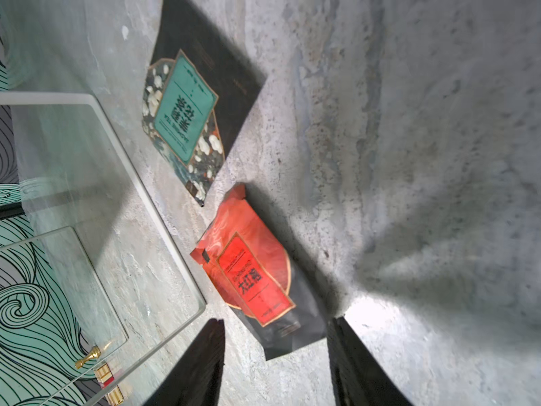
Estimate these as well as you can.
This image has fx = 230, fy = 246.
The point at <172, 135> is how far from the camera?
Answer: 13.8 cm.
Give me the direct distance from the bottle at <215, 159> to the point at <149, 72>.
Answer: Bottle not visible.
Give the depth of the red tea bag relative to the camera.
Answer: 12.6 cm.
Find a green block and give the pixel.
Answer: No green block in this image.
